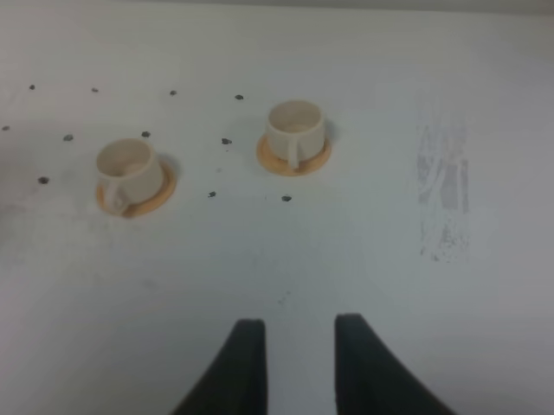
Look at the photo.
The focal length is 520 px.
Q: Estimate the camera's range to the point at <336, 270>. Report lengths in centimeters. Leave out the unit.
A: 33
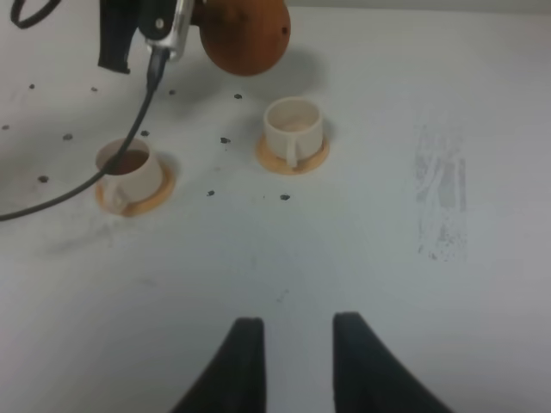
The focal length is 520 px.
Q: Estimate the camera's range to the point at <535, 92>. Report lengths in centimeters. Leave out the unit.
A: 56
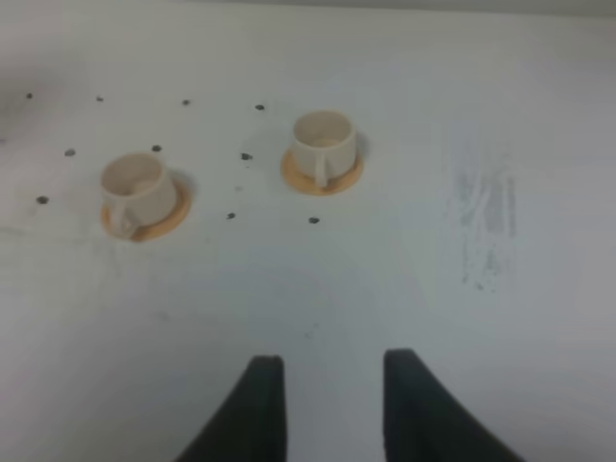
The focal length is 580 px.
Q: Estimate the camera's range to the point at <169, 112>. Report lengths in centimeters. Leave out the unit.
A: 47
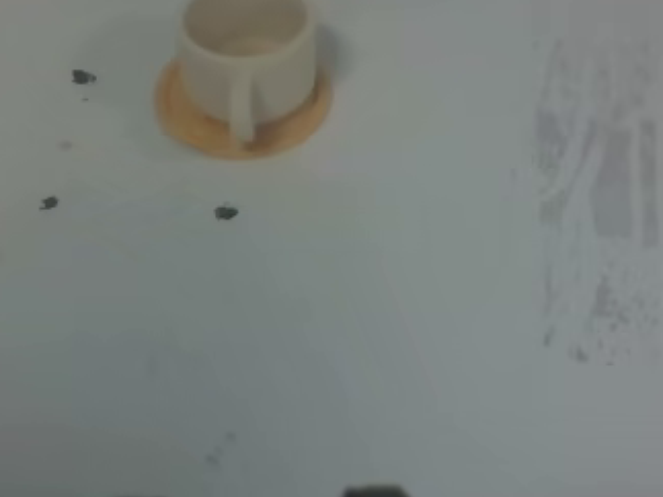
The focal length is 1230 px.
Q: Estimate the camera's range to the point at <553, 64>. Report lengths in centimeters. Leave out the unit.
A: 42
